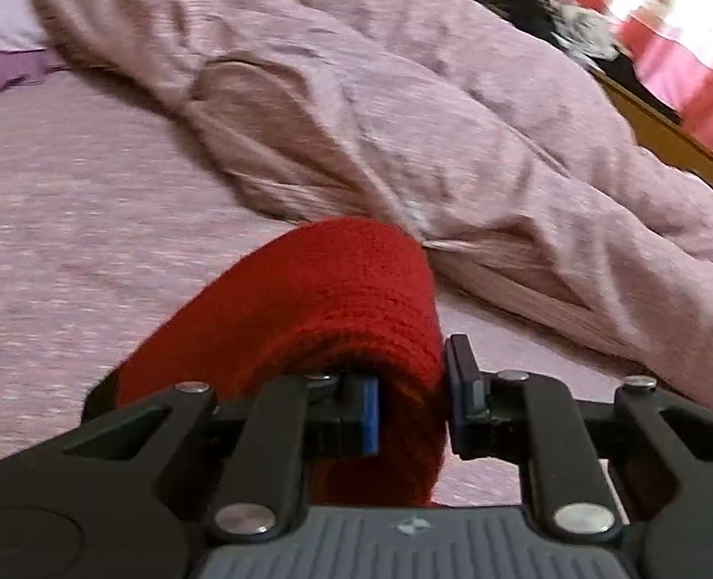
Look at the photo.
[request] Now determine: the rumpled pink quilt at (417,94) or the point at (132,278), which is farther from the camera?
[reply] The rumpled pink quilt at (417,94).
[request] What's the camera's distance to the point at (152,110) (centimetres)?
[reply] About 66.7 cm.
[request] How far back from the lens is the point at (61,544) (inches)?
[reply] About 2.2 in.
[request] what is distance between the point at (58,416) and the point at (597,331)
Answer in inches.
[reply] About 23.0 in.
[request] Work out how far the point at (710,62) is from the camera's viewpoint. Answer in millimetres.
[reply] About 2132 mm.
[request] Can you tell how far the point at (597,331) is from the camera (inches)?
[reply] About 25.7 in.
